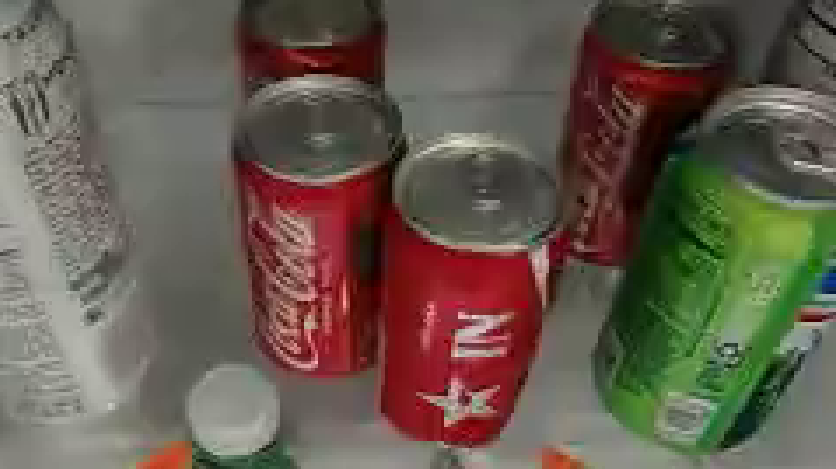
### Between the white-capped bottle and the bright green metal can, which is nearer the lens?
the bright green metal can

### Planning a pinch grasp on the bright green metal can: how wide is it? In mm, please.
52mm

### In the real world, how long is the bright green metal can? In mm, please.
125mm

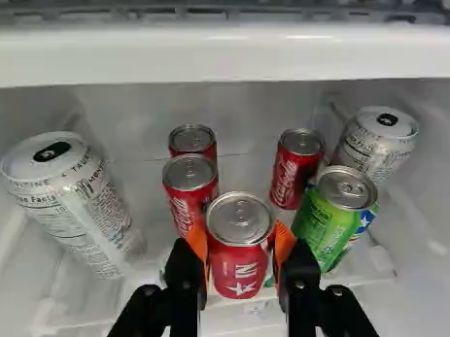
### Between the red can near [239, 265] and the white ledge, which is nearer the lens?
the white ledge

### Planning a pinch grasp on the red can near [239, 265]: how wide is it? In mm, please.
43mm

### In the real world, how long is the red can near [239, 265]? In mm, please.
82mm

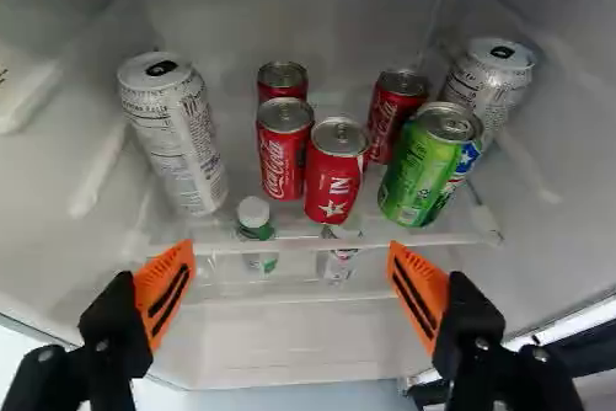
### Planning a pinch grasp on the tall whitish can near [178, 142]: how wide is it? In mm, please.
59mm

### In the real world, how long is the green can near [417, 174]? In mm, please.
125mm

